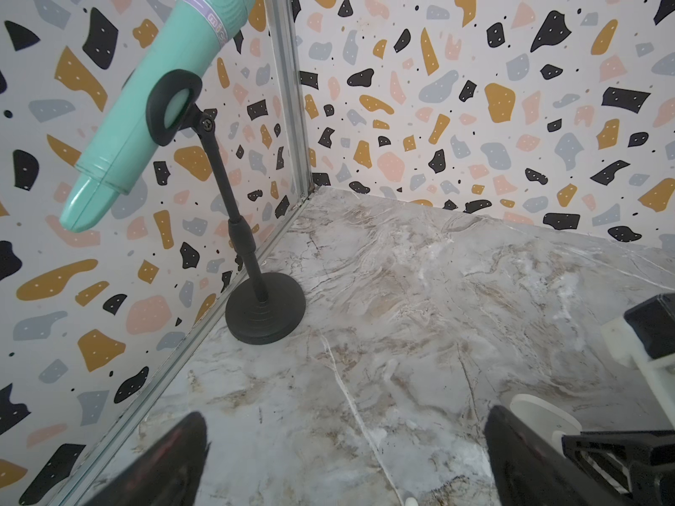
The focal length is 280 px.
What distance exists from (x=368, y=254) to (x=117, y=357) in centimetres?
37.2

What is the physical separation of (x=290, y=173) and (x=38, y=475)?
1.788 ft

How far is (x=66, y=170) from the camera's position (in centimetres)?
28.1

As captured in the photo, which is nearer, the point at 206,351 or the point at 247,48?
the point at 206,351

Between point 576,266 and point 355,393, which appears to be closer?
point 355,393

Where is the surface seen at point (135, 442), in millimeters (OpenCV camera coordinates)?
(-221, 194, 309)

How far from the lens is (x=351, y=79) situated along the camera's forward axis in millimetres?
505

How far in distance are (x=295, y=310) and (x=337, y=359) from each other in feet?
0.296

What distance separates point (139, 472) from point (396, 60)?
539mm

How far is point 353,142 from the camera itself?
0.575m

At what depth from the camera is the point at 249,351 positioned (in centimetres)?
37.4

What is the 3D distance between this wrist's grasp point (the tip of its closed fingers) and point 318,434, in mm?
247

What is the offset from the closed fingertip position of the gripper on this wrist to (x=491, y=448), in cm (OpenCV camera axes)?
(4.6, 0.5, -0.7)

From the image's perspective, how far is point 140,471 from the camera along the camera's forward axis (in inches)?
2.70

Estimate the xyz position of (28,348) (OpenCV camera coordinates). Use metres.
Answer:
(-0.299, 0.086, 0.279)

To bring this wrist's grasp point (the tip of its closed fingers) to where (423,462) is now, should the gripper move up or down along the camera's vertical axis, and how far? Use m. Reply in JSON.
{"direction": "down", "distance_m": 0.146}

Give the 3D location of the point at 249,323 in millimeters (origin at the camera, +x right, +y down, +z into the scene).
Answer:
(-119, 90, 384)

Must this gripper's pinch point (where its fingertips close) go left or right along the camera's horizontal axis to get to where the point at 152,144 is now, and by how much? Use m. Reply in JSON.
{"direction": "left", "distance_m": 0.134}

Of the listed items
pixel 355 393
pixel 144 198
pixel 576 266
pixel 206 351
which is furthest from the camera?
pixel 576 266

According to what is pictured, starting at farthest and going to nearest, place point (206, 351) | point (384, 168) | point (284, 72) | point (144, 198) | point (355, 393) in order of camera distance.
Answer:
point (384, 168) > point (284, 72) > point (206, 351) > point (144, 198) > point (355, 393)

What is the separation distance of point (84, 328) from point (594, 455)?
0.488m

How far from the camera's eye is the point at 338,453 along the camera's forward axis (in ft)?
0.945

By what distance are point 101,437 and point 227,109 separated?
44.6 cm

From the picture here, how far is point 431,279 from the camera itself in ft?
1.431

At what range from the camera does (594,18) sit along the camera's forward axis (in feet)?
1.163

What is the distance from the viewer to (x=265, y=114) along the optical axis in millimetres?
510

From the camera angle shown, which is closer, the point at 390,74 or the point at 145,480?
the point at 145,480
